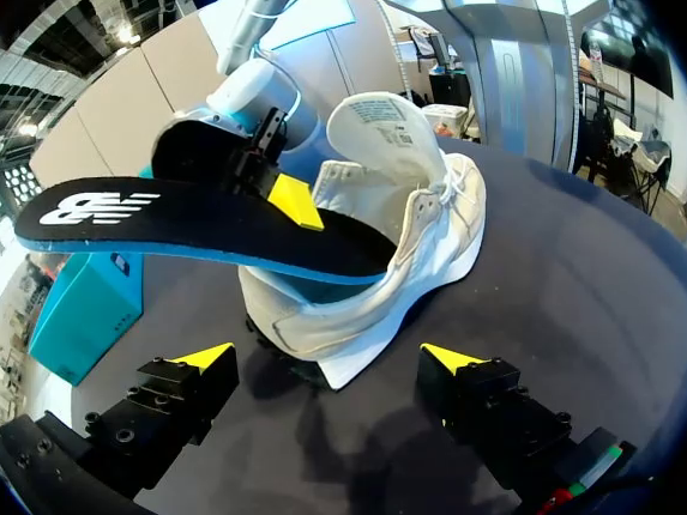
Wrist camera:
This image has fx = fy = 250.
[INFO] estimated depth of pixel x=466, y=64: 52 cm
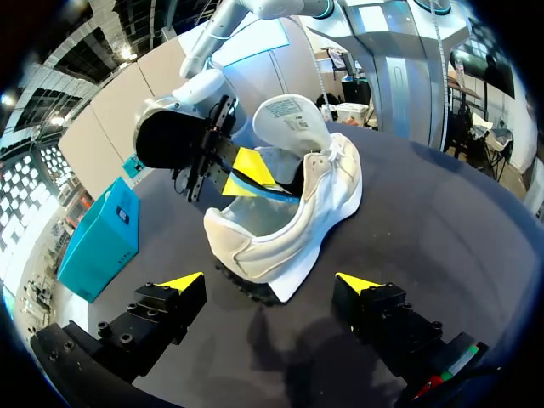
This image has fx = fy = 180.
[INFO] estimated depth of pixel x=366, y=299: 6 cm
